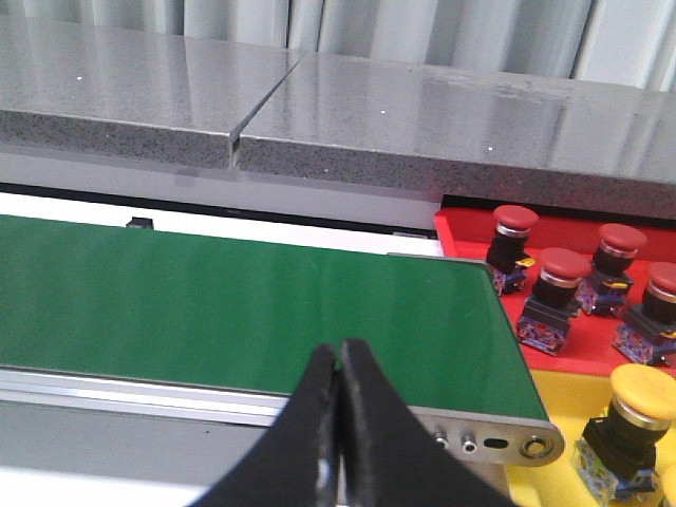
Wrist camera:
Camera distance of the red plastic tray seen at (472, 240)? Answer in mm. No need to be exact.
562 mm
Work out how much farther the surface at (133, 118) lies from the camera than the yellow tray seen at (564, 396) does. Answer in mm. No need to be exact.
181 mm
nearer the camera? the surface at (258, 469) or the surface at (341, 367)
the surface at (258, 469)
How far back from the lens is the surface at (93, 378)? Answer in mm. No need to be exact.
252 mm
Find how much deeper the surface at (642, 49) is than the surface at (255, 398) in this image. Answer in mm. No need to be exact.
754 mm
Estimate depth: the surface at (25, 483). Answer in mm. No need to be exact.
274 mm
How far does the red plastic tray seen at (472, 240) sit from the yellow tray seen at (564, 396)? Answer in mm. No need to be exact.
239 mm
